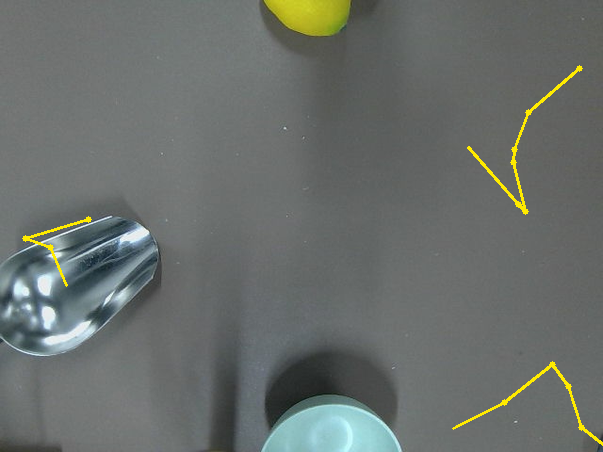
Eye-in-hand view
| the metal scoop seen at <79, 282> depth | 39.7 centimetres |
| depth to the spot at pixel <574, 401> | 45.4 centimetres |
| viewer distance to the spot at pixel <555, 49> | 40.9 centimetres |
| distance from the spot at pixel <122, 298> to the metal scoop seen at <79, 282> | 4.0 centimetres |
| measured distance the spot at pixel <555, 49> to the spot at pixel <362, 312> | 31.1 centimetres |
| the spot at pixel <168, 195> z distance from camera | 41.5 centimetres |
